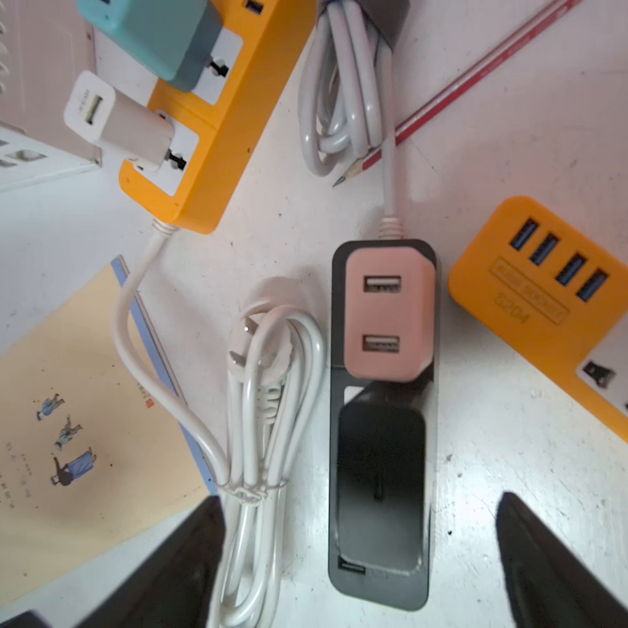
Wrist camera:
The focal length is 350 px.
Would the book at 55,435 remain out ahead of the end effector after it moves 9 centimetres forward?
Answer:
yes
I need the offset from my fingertips to the black socket strip at 381,584 along my own left/right, up/down and forward/back axes.
Answer:
right 0.8 centimetres, then down 8.9 centimetres, then forward 3.1 centimetres
how far from the pencil at 474,71 are the gripper tips right now
Answer:
18.9 centimetres
What distance is the orange strip at 224,109 from the robot's fingertips?
Answer:
19.1 centimetres
to reach the book at 55,435 do the jaws go right?
Answer:
no
Which way and how far, horizontally and vertically, to line the fingers up with the pink plug at 389,321?
Answer:
right 0.8 centimetres, then up 3.3 centimetres
How much reach is still needed along the approach axis to get level with the pink plug at 389,321?
Answer:
4.3 centimetres
